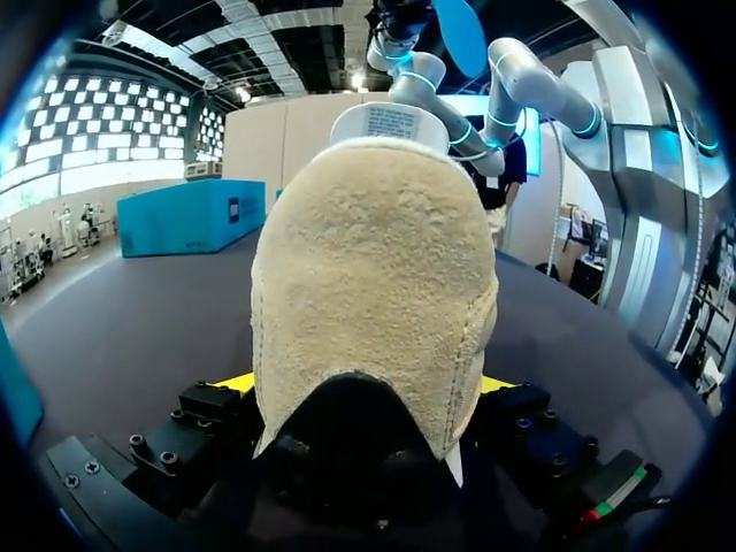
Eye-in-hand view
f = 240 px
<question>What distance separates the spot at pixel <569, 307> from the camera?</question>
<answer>255mm.</answer>
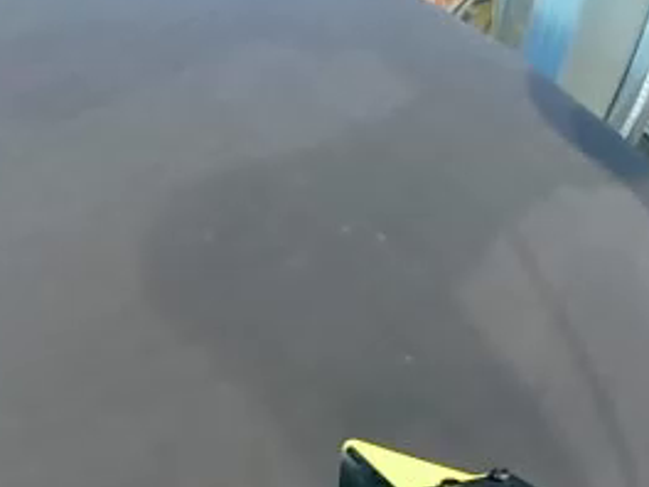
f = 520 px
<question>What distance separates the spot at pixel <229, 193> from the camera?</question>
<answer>312mm.</answer>
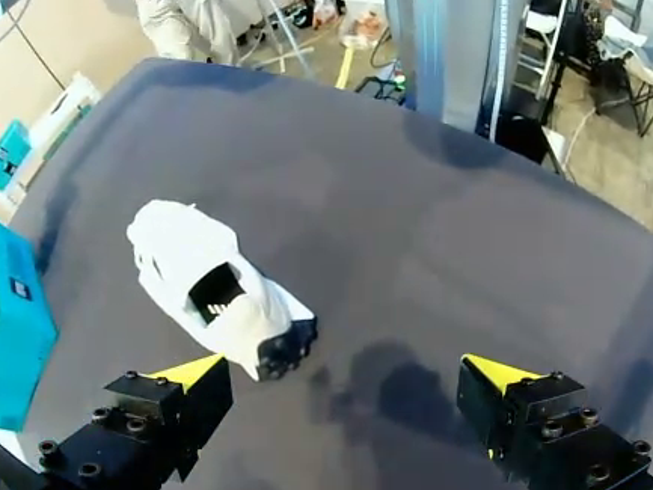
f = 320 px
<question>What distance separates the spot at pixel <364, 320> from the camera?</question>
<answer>321mm.</answer>
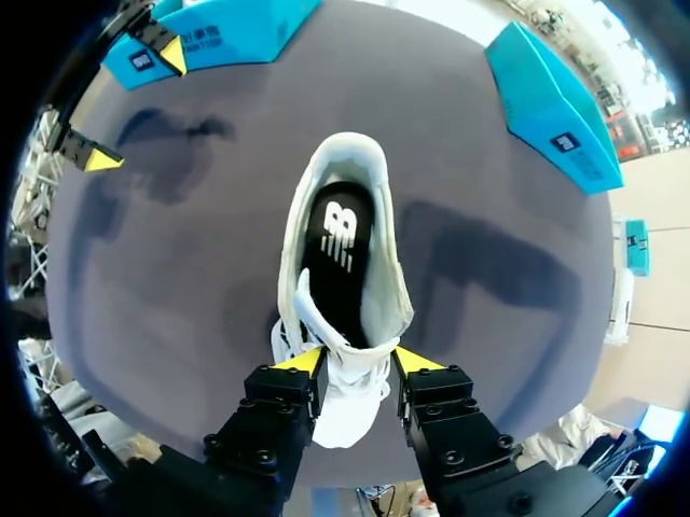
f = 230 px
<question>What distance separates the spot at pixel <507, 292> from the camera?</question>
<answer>280mm.</answer>
